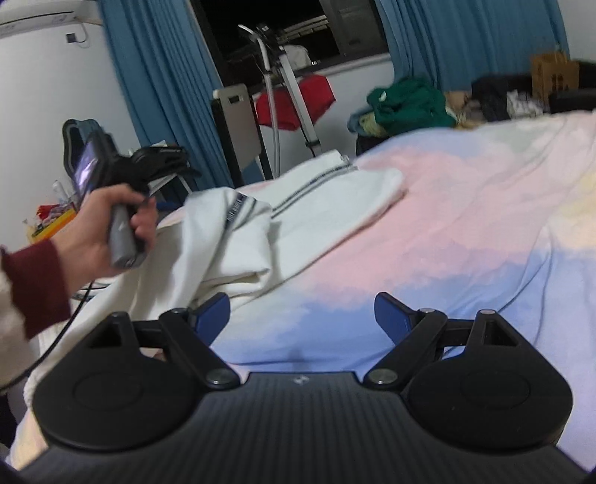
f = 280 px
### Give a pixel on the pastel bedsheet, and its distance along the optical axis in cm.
(446, 209), 30 cm

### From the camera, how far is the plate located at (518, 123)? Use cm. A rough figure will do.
There isn't a plate in this view.

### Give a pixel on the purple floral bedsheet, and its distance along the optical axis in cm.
I can't spot any purple floral bedsheet.

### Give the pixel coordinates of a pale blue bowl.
I can't tell, because I don't see any pale blue bowl.

